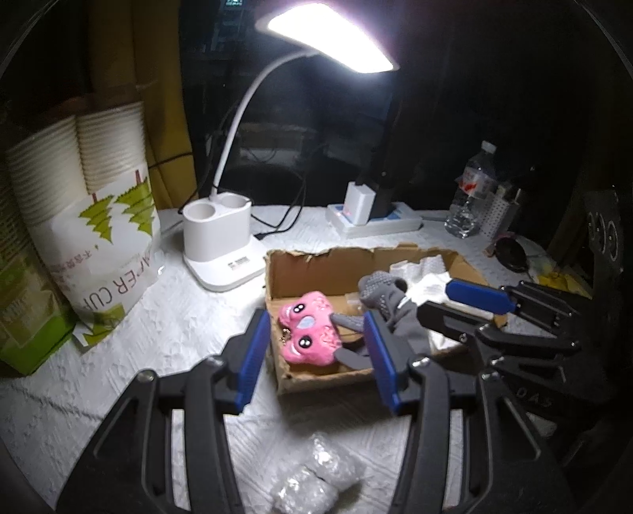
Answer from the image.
- Find the depth of pixel (307, 80). Measure in cm.
- approximately 30.7 centimeters
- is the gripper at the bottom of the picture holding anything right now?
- no, its jaws are open and there's nothing gripped between them.
- Give the depth of the power strip at (376, 221) relative to the camera. Measure in cm.
- approximately 41.2 centimeters
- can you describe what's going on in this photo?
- a robot's black and blue gripper jaws are reaching over a table with a white textured covering, where an open cardboard box holds a pink toy and some grey and white items. a white desk lamp is on behind the box, with a bag of paper cups on the left and a clear plastic bottle at the back right. another black arm with a blue tip comes in from the right.
- In this picture, how far from the camera is the bottle at (470, 189)? Measure in cm.
- approximately 41.6 centimeters
- Tell me how far into the scene the lamp at (222, 237) sits, measured from the camera. Measure in cm.
- approximately 27.9 centimeters
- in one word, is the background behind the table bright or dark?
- dark
